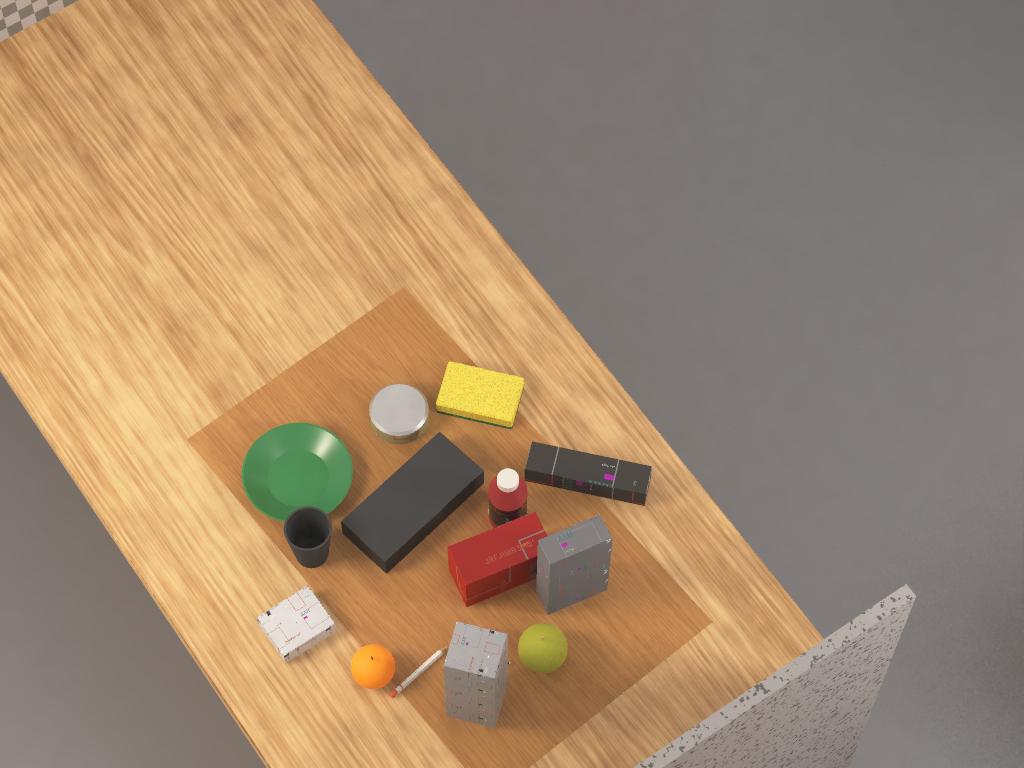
Input: Give me the range from the camera to the box at 296,624. Answer in a sentence.
Output: I'd say 3.36 m.
Input: I'm wondering how far the bottle at 506,497 is from point 506,514. Tell me briefly.
Output: Just about 0.04 m.
Input: What distance is the plate at 296,470 from the camera at? Tell me briefly.
Output: Maybe 3.50 m.
Input: Compute the depth of point 506,514 in camera coordinates. Tell me briefly.
Output: Roughly 3.40 m from the viewpoint.
Input: Guess how far point 580,477 is from the lens. Tell me briefly.
Output: Maybe 3.46 m.
